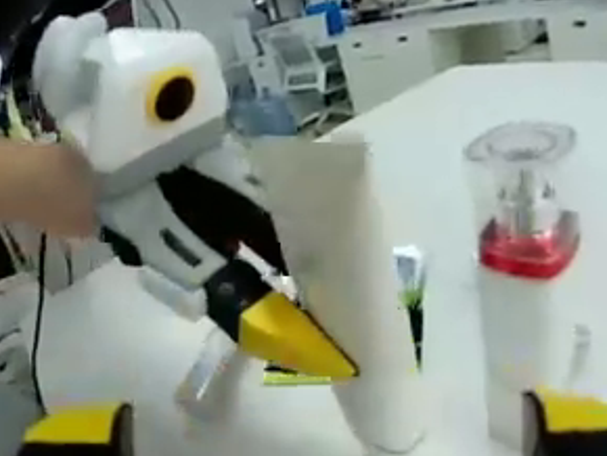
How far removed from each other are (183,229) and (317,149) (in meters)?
0.085

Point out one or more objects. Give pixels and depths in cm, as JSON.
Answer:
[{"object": "white tube", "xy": [352, 302], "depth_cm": 15.3}, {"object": "pump bottle", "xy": [524, 283], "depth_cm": 14.8}]

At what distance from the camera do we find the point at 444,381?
258mm

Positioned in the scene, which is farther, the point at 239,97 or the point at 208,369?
the point at 239,97

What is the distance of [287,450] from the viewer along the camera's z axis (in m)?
0.248

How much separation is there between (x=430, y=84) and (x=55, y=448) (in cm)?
106.2

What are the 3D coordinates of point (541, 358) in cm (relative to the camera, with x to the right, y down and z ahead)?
(10.0, 5.7, 16.1)

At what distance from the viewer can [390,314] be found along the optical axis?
0.508ft

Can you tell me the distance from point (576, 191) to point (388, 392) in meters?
0.351

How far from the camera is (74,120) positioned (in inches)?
6.79

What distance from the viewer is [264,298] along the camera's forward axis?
0.174 m

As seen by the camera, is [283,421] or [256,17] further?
[256,17]

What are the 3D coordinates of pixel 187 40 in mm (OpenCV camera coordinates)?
(-52, -81, 174)

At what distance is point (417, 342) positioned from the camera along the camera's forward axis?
0.296m

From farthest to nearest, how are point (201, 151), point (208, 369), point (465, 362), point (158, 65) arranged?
point (208, 369) → point (465, 362) → point (201, 151) → point (158, 65)

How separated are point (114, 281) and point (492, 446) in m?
0.492

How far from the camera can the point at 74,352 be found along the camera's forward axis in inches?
16.30

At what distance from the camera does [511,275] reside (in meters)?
0.151
